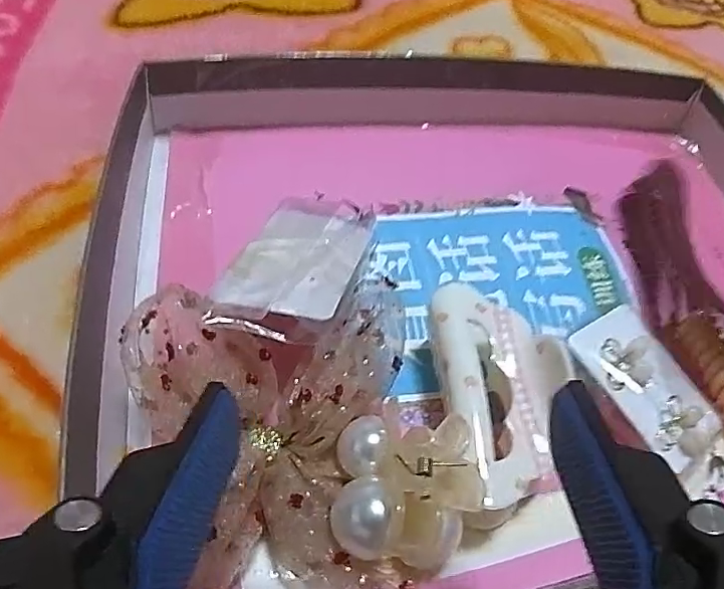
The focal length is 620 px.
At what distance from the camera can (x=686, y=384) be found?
0.690ft

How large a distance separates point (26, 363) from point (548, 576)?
0.193m

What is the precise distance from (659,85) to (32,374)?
1.089ft

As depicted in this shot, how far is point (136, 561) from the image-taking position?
7.2 cm

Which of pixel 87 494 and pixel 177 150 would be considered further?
pixel 177 150

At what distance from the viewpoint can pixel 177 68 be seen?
10.04 inches

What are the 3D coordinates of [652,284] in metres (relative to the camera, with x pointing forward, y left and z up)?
(0.246, -0.125, 0.003)

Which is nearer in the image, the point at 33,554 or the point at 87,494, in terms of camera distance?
the point at 33,554

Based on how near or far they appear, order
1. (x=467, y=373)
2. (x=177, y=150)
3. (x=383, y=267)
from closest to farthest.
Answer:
(x=467, y=373), (x=383, y=267), (x=177, y=150)

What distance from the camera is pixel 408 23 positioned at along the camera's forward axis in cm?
35.0

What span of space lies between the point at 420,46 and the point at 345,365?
229 mm

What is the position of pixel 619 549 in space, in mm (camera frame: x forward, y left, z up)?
(74, -34, -35)

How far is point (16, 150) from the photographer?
0.861ft

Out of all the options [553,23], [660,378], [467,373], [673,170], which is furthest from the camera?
[553,23]

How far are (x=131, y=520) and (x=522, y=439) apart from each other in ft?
0.411

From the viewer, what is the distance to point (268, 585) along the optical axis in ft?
0.543

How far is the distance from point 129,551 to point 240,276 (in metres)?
0.123

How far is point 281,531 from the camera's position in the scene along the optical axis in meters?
0.162

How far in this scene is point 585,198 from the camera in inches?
10.91

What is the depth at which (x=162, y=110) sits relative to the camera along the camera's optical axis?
0.266 meters

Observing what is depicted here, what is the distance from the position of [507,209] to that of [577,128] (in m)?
0.086

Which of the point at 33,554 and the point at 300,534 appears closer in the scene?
the point at 33,554

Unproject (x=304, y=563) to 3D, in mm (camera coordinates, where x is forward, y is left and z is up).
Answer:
(160, 16, -75)
